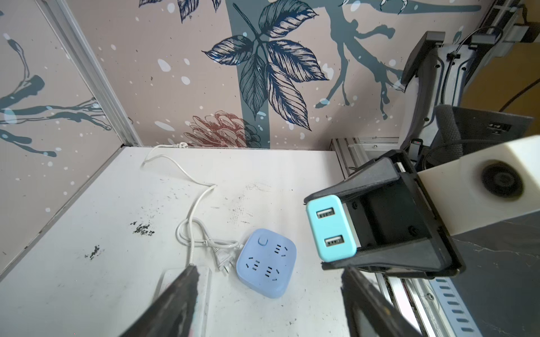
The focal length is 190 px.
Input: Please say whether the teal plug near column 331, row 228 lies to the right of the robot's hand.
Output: yep
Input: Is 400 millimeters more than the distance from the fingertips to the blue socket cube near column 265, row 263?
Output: yep
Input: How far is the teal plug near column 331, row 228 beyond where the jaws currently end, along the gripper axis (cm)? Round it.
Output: 4 centimeters or so.
